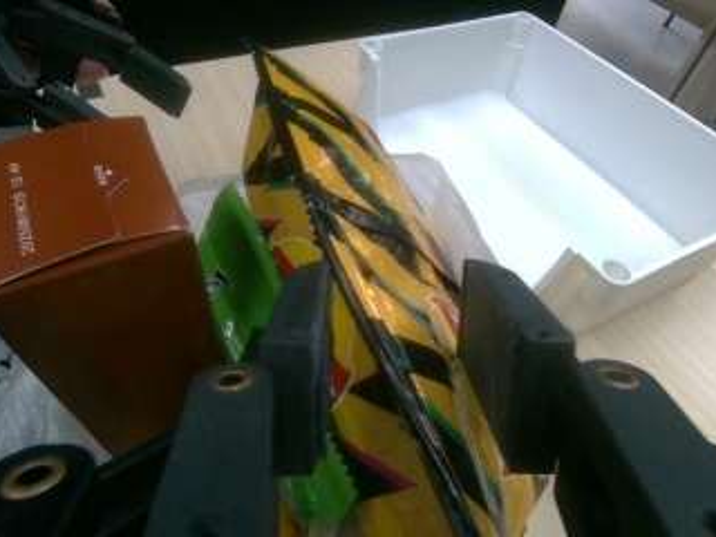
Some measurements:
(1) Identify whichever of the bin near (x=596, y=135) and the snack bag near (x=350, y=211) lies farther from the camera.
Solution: the bin
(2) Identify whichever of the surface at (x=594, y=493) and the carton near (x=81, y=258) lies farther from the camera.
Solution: the carton near (x=81, y=258)
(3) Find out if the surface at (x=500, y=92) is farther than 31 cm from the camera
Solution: yes
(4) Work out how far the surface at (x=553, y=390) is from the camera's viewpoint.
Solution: 7.3 cm
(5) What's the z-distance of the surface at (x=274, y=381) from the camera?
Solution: 7.1 cm
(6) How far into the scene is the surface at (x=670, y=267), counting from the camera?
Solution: 28.9 cm
